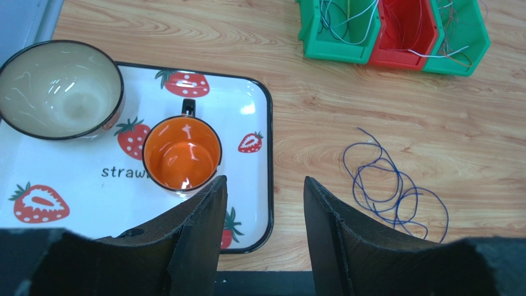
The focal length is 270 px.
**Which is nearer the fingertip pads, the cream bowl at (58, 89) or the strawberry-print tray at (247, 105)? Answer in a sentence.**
Of the cream bowl at (58, 89) and the strawberry-print tray at (247, 105), the manipulator's fingertips sit nearer to the strawberry-print tray.

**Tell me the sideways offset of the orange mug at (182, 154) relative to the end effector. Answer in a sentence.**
To be in line with the orange mug at (182, 154), the fingertips should slide 4.7 inches left.

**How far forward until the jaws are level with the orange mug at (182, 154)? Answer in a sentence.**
Only counting the approach direction, the orange mug at (182, 154) is forward of the fingertip plane by 6.1 inches.

